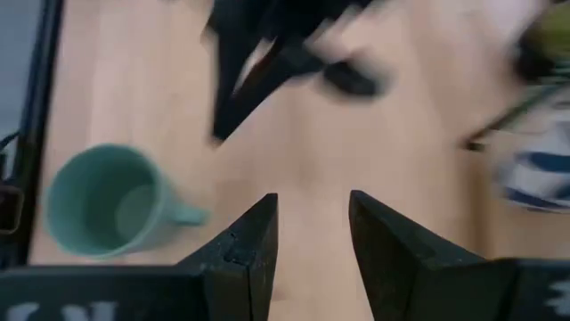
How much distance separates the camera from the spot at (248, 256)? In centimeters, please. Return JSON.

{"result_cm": 6.0}

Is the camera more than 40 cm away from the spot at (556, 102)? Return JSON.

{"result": false}

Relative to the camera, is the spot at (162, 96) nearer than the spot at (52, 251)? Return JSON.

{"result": false}

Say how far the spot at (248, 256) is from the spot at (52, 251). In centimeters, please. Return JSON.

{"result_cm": 34.8}

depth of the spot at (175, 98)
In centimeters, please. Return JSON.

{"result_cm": 36.9}

